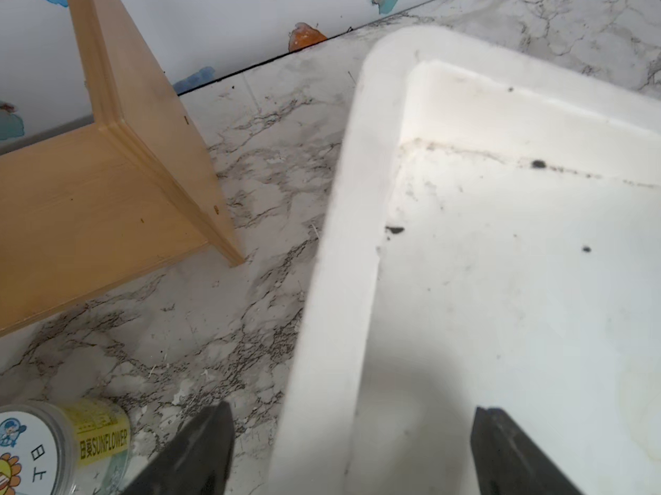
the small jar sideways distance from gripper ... left 198 mm
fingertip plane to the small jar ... 74 mm
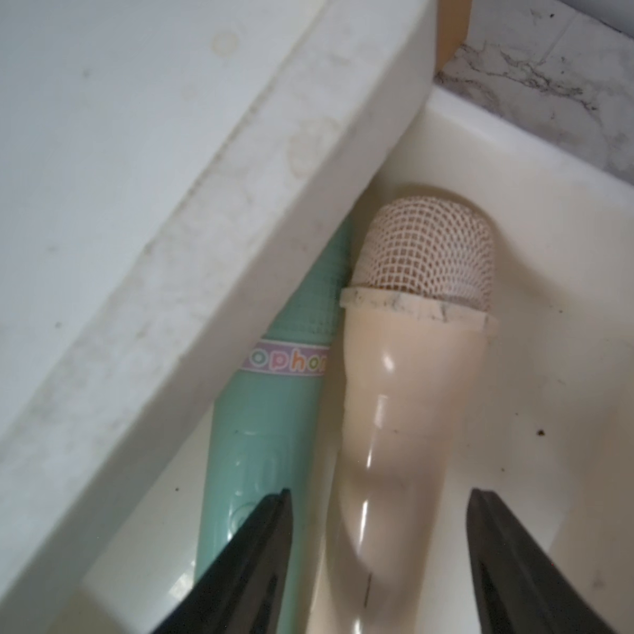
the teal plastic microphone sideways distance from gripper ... left 31 mm
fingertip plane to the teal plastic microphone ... 20 mm
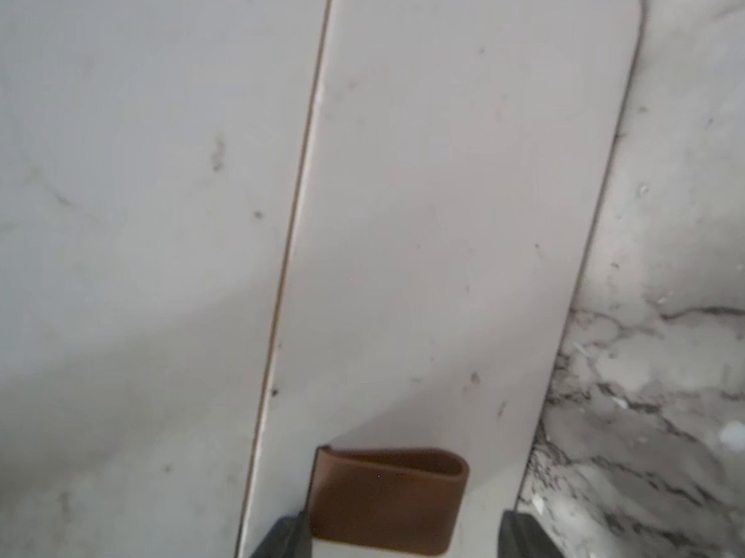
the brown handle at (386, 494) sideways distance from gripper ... left 2 mm
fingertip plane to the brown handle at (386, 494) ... 5 mm
